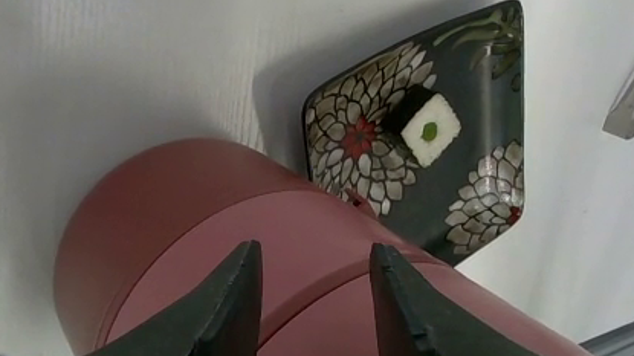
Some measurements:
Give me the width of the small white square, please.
about 1.5 inches
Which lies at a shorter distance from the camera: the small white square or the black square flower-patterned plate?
the small white square
